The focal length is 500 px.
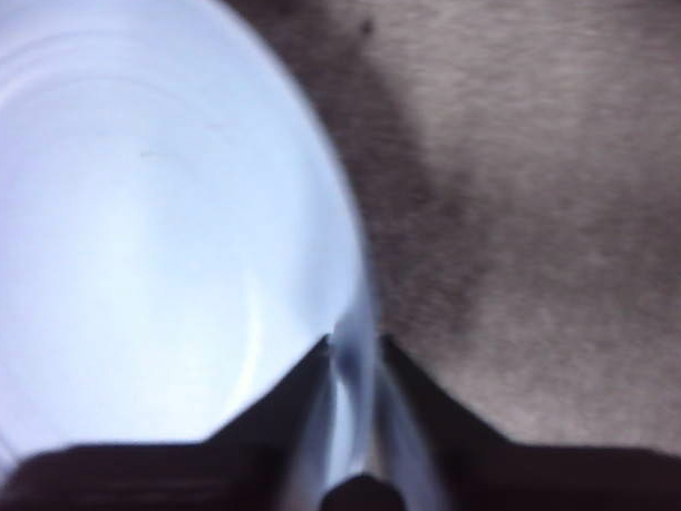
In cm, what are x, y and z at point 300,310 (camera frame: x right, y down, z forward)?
(-1.2, 1.6, 14.5)

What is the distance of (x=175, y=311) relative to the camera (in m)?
0.160

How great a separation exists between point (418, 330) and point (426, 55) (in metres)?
0.071

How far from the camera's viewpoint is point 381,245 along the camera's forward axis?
135mm

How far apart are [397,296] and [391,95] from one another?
2.08 inches

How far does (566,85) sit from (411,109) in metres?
0.036

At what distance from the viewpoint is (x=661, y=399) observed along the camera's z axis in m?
0.117

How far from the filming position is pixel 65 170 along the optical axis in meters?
0.163

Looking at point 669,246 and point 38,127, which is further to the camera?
point 38,127

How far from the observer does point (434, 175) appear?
127mm

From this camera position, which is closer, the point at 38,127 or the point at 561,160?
the point at 561,160

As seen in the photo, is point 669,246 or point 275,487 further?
point 669,246

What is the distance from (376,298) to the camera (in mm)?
138

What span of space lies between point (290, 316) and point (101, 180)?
0.243 feet

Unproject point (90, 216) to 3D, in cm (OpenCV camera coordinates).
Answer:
(-8.0, -1.2, 16.3)

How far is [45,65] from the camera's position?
6.18 inches

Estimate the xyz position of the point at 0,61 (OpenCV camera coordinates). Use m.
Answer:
(-0.107, -0.061, 0.160)

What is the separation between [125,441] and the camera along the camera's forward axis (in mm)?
172

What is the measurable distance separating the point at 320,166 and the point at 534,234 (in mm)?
58

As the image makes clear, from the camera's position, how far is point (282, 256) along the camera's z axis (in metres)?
0.145

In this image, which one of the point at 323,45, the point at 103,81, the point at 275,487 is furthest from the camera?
the point at 103,81

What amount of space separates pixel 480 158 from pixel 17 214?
0.493 feet

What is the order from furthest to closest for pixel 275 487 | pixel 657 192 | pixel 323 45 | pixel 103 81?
pixel 103 81, pixel 323 45, pixel 657 192, pixel 275 487
